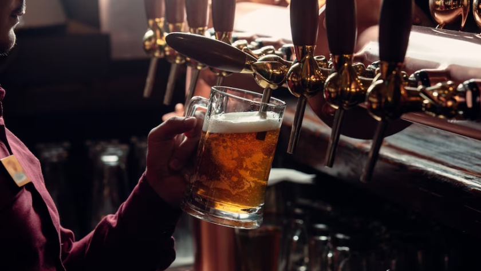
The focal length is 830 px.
How distant is the beer tap lever at 231,59 from the glass beer mug at 233,156 in inches? -> 4.5 inches
Estimate the physical length of the glass beer mug from the picture. In inches, please. -> 6.0 inches
